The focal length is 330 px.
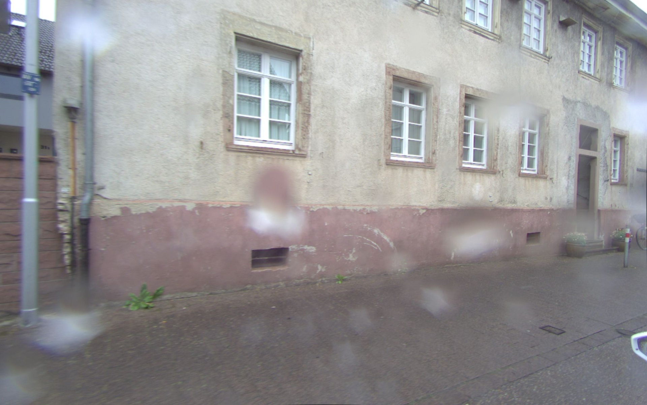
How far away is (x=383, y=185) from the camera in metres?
6.02

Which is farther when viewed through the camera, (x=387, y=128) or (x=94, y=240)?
(x=387, y=128)

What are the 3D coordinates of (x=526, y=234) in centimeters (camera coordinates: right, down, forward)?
(515, 74, 854)

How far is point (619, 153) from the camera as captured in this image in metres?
11.2

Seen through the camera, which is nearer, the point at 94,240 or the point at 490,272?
the point at 94,240

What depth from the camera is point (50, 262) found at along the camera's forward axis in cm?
374

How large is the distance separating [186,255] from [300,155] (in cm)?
215

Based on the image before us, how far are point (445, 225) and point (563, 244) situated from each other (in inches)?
174

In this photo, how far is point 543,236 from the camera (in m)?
8.66

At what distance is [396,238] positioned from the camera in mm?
6125

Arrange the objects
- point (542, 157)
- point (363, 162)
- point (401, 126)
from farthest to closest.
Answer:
point (542, 157) → point (401, 126) → point (363, 162)

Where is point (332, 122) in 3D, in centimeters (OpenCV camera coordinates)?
(11, -131, 546)

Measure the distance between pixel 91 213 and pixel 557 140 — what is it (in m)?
10.5

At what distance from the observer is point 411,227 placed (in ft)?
20.7

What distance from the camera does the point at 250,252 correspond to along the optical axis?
5080 millimetres

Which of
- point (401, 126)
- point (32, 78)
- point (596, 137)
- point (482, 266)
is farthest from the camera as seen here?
point (596, 137)

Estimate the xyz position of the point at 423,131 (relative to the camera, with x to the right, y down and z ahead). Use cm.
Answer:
(195, -142, 666)

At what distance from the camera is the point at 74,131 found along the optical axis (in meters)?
3.77

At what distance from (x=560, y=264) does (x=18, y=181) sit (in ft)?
31.2

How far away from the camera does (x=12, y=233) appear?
352 centimetres

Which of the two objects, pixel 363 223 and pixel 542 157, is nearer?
pixel 363 223

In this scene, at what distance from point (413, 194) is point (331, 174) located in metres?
1.88

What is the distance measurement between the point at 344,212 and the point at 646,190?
16.9 metres
